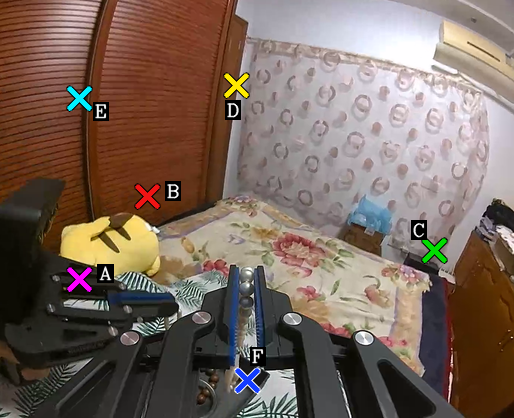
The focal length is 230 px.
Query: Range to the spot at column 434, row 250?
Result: About 153.4cm.
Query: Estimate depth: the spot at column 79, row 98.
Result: I'd say 58.4cm.
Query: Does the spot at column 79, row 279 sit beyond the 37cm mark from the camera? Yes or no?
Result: No
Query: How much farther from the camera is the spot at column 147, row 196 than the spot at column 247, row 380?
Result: Looks like 75.8cm.
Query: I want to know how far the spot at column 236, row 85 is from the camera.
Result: Depth: 198.6cm.
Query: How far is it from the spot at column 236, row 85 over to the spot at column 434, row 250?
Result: Roughly 235.1cm in a straight line.
